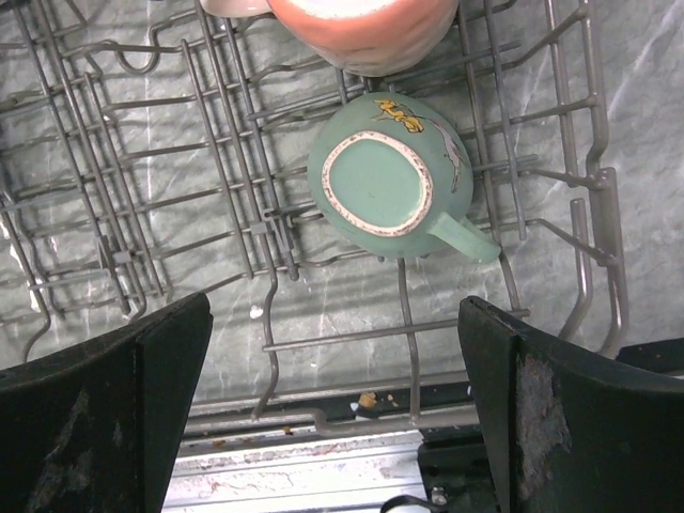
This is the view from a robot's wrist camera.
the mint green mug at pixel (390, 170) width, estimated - 3 inches
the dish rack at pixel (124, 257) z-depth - 12 inches
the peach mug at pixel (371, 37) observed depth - 6 inches
